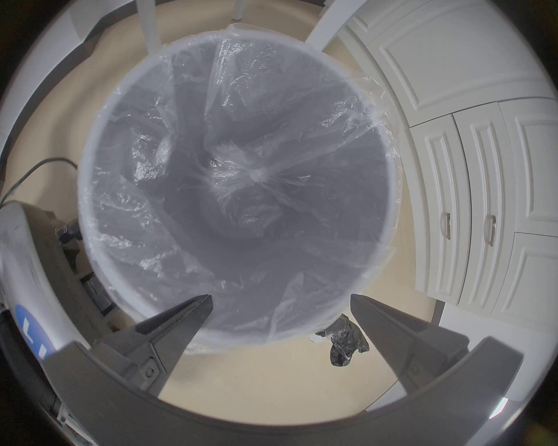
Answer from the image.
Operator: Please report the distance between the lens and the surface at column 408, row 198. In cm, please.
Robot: 52.4 centimetres
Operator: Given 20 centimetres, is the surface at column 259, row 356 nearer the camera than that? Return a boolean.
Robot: False
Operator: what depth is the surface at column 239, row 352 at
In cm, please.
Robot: 32.2 centimetres
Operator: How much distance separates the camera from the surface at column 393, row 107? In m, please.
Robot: 0.417 metres
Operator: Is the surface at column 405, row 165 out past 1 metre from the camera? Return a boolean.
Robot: False
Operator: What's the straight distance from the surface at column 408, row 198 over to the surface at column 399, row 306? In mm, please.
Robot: 530 millimetres
